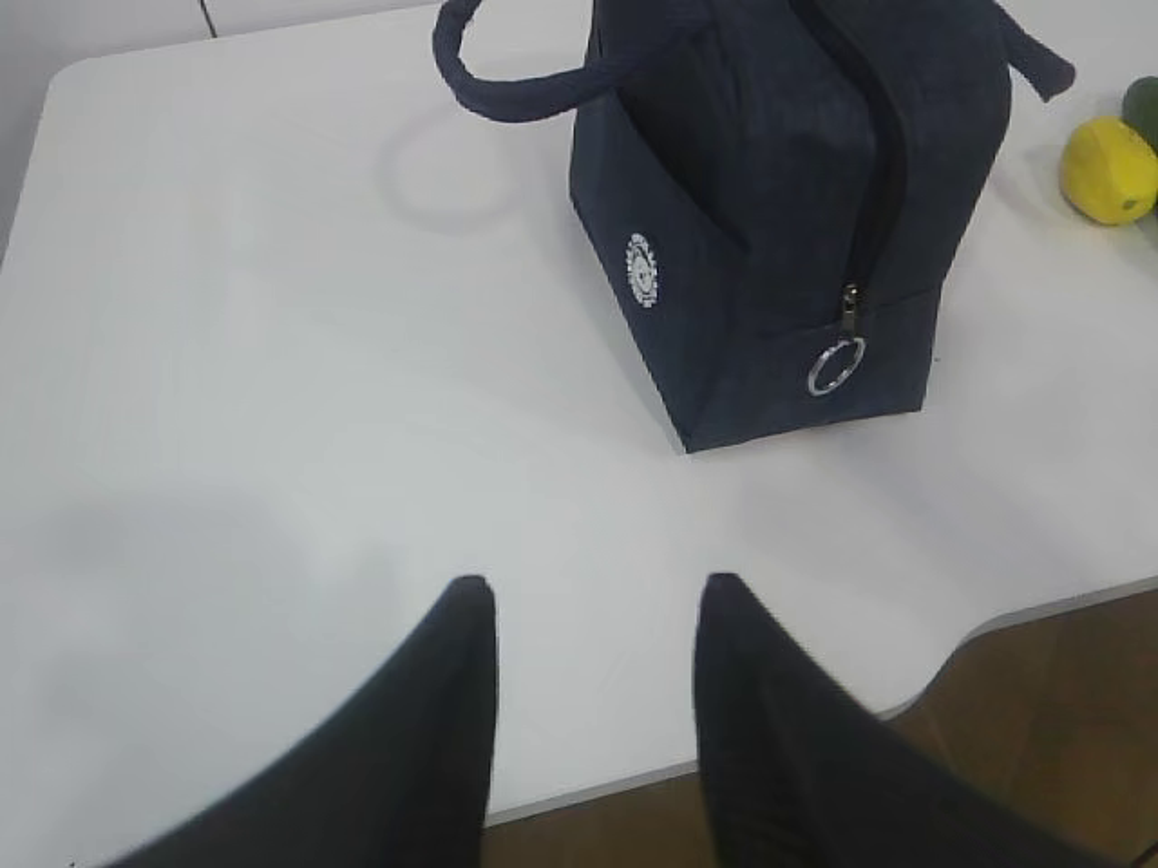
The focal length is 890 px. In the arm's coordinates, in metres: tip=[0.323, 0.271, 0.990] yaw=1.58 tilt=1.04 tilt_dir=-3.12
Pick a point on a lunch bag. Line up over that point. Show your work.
Lunch bag: at (778, 201)
Where the gripper would land: below the picture
Gap right in the picture ~ 0.063 m
Gap up in the picture ~ 0.200 m
Picture right, in the arm's axes = (cos(yaw), sin(yaw)) = (cos(1.58), sin(1.58)) = (-0.009, 1.000)
Picture up, in the arm's axes = (-sin(yaw), cos(yaw)) = (-1.000, -0.009)
Move = gap right * picture right + gap up * picture up = 0.063 * (-0.009, 1.000) + 0.200 * (-1.000, -0.009) = (-0.201, 0.061) m
New position = tip + move = (0.323, 0.271) + (-0.201, 0.061) = (0.122, 0.332) m
Distance to move = sqrt((-0.201)**2 + 0.061**2) = 0.210 m
Lined up before the move (within 0.02 m)? 0.210 >= 0.02, so no
